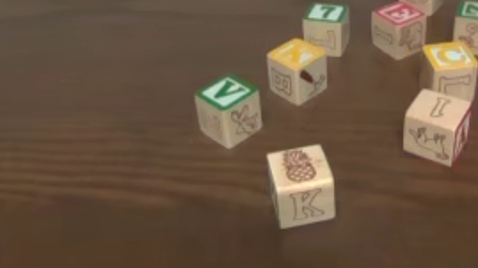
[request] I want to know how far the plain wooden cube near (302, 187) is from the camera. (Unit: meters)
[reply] 0.29 m
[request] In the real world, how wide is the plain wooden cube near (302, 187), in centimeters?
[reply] 3 cm
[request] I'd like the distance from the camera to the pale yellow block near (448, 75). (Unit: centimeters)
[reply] 37 cm
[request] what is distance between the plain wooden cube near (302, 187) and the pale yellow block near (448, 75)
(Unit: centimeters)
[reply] 14 cm
